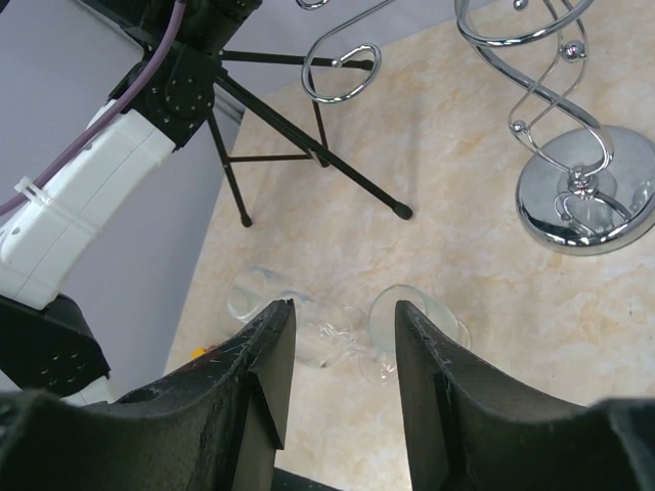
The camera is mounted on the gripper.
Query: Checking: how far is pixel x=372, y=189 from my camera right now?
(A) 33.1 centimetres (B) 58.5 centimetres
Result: (B)
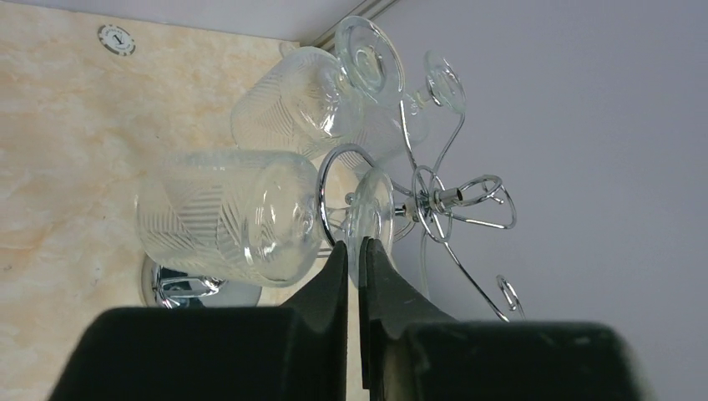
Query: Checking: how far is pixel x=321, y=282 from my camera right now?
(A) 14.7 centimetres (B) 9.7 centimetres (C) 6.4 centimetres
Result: (B)
